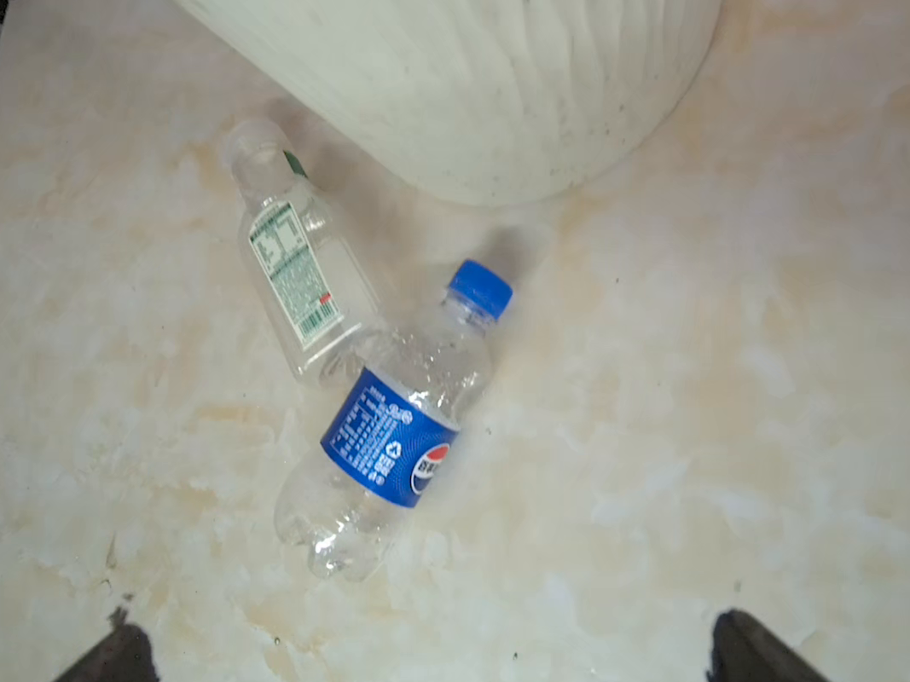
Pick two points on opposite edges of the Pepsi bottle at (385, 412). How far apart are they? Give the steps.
Real size ≈ 5.3 cm
Edge pixels: (350, 392), (449, 448)
Size in pixels = sqrt((449 - 350)^2 + (448 - 392)^2) = 114 px
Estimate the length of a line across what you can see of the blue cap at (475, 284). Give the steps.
Real size ≈ 2.9 cm
Edge pixels: (456, 271), (506, 306)
Size in pixels = sqrt((506 - 456)^2 + (306 - 271)^2) = 61 px
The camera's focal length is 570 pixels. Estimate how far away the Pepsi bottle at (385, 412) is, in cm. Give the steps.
Distance = focal length * real size / size in pixels = 570 * 5.3 / 114 = 26.5 cm
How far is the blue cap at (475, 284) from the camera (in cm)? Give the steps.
Distance = focal length * real size / size in pixels = 570 * 2.9 / 61 = 27.1 cm
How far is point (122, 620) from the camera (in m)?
0.372
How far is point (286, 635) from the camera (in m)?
0.324
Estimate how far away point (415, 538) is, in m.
0.305
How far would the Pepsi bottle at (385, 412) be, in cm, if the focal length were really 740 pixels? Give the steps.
Distance = focal length * real size / size in pixels = 740 * 5.3 / 114 = 34.4 cm
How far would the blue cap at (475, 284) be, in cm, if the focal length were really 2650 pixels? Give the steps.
Distance = focal length * real size / size in pixels = 2650 * 2.9 / 61 = 126.0 cm
